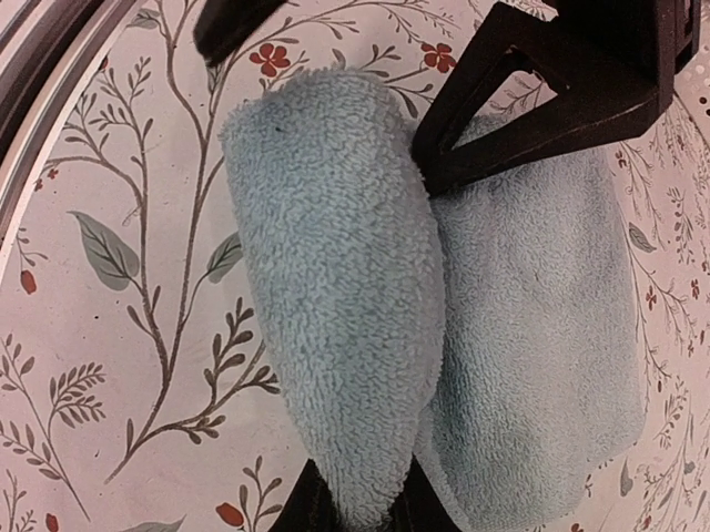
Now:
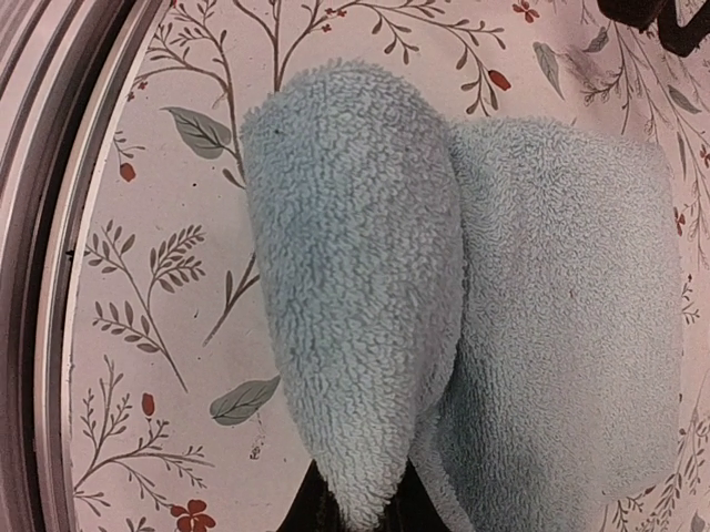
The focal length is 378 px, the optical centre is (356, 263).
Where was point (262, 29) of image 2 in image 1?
[193, 126]
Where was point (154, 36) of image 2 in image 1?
[75, 107]
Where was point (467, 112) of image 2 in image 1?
hidden
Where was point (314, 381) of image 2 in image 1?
moved
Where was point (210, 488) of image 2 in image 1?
out of view
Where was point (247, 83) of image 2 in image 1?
[165, 200]
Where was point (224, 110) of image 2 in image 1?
[135, 230]
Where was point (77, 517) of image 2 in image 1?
out of view
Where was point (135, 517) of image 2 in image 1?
out of view
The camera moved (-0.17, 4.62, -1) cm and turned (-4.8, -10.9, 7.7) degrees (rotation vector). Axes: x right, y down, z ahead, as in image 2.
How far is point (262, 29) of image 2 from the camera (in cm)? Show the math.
Same point in image 1: (193, 126)
Lens distortion: too large to triangulate
Depth by eye ≈ 13.4 cm
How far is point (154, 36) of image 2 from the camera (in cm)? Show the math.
Same point in image 1: (75, 107)
Lens distortion: too large to triangulate
Depth by eye ≈ 12.9 cm
